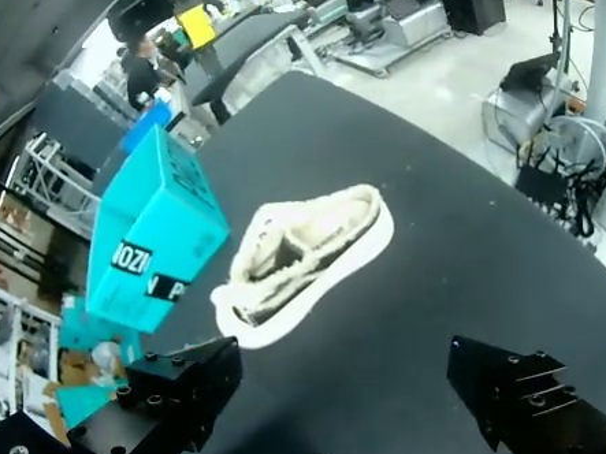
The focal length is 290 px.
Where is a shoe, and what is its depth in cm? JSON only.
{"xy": [300, 248], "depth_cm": 30.3}
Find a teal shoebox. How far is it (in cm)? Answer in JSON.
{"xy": [160, 220], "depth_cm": 37.6}
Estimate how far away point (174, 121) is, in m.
1.169
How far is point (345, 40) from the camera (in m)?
2.050
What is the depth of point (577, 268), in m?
0.233
